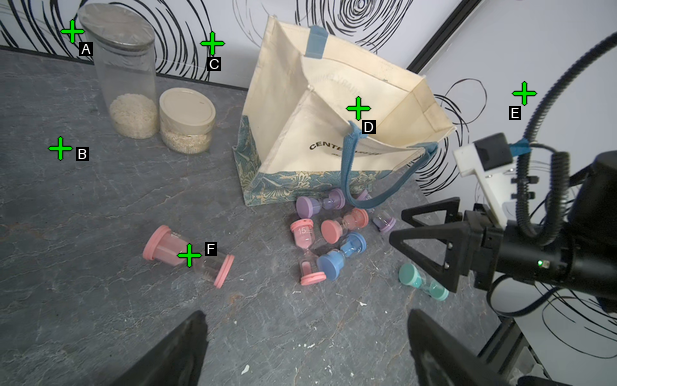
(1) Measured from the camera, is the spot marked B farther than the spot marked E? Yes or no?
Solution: no
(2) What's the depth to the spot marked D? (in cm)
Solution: The z-distance from the camera to the spot marked D is 46.2 cm.
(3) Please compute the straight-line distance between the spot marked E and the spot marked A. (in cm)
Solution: Between the spot marked E and the spot marked A, the distance is 95.8 cm.
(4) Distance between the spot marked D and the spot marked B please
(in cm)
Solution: The straight-line distance between the spot marked D and the spot marked B is 49.6 cm.
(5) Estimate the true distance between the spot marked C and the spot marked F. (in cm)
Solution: The distance from the spot marked C to the spot marked F is 42.4 cm.
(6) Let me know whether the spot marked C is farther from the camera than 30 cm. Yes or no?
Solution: yes
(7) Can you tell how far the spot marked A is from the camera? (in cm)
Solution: The distance from the camera to the spot marked A is 37.5 cm.
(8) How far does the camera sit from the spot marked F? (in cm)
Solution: Measured from the camera, the spot marked F is 30.9 cm away.
